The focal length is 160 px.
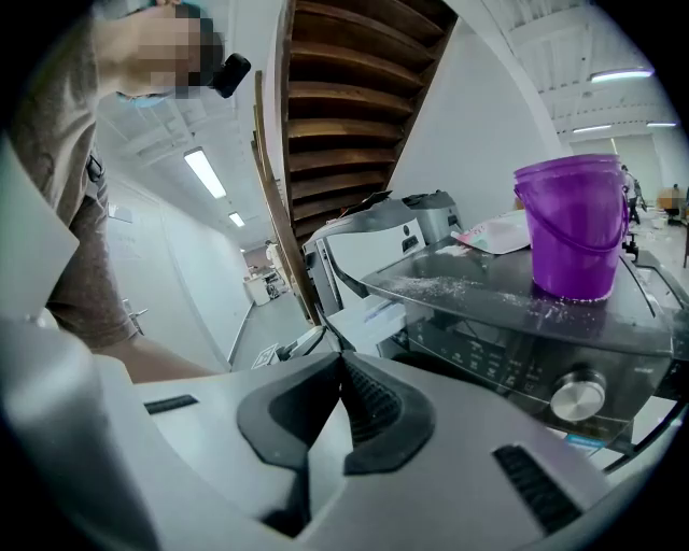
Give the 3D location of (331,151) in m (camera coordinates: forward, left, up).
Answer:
(1.211, 0.115, 1.075)

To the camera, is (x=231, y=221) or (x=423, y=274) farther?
(x=231, y=221)

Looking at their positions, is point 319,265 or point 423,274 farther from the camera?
point 319,265

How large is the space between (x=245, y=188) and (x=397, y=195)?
284.0cm

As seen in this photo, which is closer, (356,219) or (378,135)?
(356,219)

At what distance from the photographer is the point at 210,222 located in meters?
2.807

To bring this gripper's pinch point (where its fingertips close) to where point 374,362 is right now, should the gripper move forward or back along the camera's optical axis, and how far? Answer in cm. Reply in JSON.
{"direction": "back", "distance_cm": 1.8}

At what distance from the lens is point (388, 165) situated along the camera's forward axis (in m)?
1.583

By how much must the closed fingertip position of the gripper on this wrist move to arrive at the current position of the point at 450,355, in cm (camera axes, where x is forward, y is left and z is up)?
(10.5, -17.3, -7.4)

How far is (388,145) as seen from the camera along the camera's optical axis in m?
1.385

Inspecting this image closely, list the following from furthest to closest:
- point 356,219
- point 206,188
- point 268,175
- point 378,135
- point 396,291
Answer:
point 206,188
point 268,175
point 378,135
point 356,219
point 396,291

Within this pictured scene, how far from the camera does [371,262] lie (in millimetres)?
689

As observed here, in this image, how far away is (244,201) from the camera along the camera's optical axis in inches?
126.01

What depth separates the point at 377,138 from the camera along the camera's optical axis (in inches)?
47.07

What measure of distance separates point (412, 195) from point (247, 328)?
3320mm

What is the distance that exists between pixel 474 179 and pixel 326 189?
1288 mm

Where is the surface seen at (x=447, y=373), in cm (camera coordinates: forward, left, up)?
(22.3, -17.4, -16.9)

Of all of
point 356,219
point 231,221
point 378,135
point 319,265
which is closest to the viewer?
point 356,219

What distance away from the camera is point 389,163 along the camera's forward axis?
151.7 cm

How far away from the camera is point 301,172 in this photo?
120.5cm

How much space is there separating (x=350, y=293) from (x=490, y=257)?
1.995 ft

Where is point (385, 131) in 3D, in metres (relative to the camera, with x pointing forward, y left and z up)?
(1.169, -0.378, 1.299)

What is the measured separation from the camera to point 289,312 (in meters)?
2.966

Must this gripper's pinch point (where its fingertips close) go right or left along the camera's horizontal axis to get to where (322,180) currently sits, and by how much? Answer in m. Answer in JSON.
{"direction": "left", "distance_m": 0.204}

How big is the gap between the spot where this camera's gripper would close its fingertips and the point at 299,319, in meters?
2.643

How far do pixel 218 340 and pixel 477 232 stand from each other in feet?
8.234

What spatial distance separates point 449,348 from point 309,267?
0.958 meters
